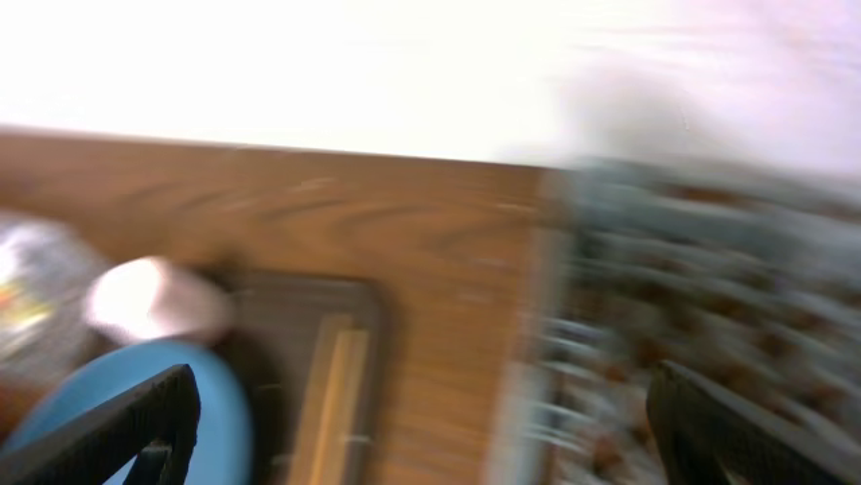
Q: Mirror this picture across its vertical midline: is the white cup near <151, 302> now right or left of centre?
A: right
Q: If the light blue cup near <112, 365> were pushed directly toward the centre of the photo, which way would it move in the image, right or left?
A: right
